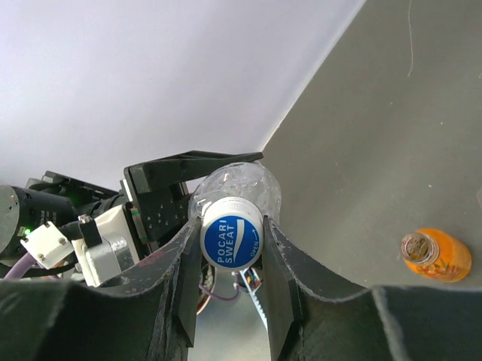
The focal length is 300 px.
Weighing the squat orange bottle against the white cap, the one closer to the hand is the white cap.
